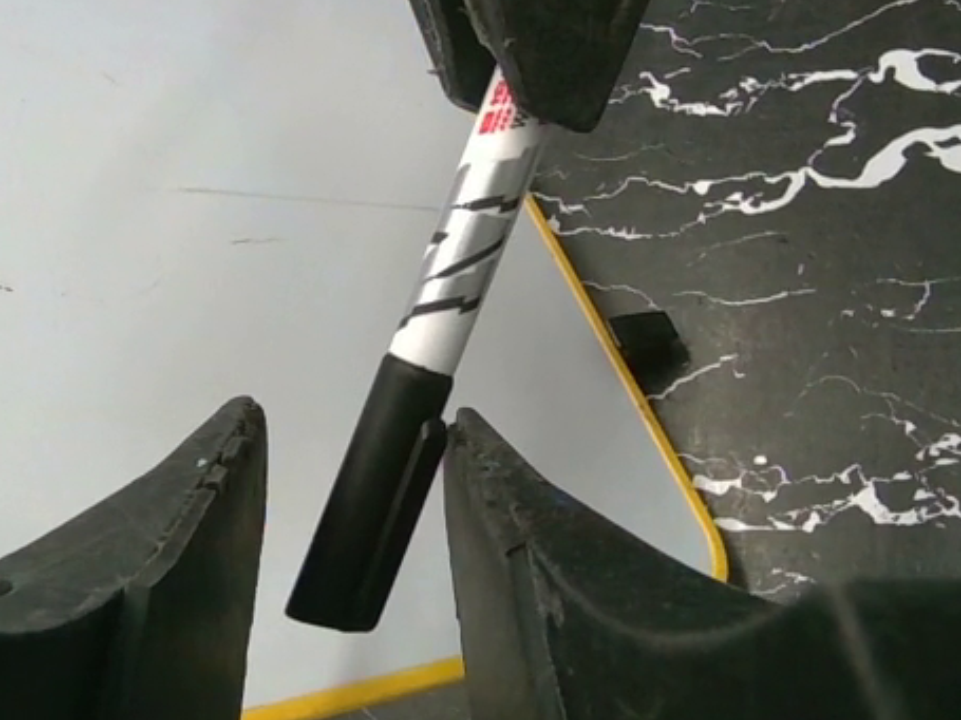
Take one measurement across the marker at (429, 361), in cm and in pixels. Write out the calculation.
Actual size ≈ 7.4 cm
Endpoints: (328, 625), (524, 114)
Size in the image = sqrt((524 - 328)^2 + (625 - 114)^2) = 547 px
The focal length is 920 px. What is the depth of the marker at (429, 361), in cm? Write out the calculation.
Distance from the camera = focal length * actual size / size in the image = 920 * 7.4 / 547 = 12.4 cm
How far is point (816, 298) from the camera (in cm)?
35.7
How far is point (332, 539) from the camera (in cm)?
12.6
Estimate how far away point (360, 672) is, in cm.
23.8
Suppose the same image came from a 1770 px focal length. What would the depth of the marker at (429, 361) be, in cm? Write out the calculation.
Distance from the camera = focal length * actual size / size in the image = 1770 * 7.4 / 547 = 23.9 cm
